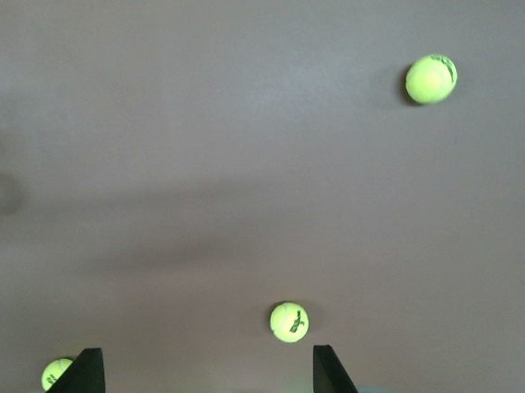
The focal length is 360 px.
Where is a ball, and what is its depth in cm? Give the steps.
Location: (431, 78)
Endpoints: (415, 62), (447, 95)
Apparent span = √((447 − 415)² + (95 − 62)²) = 46 px
Real span ≈ 6.7 cm
Depth = focal length × real span / apparent span = 360 × 6.7 / 46 = 52.4 cm
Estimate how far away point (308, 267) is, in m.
0.648
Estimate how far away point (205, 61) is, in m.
0.565
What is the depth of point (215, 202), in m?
0.626
